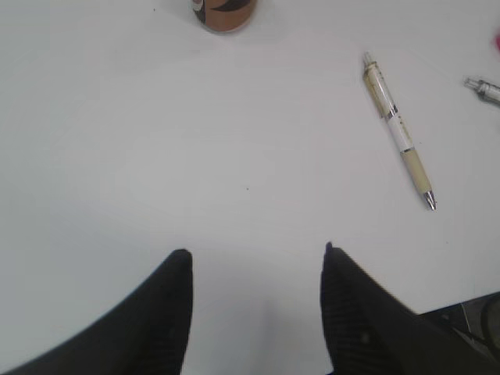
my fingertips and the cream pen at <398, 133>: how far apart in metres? 0.25 m.
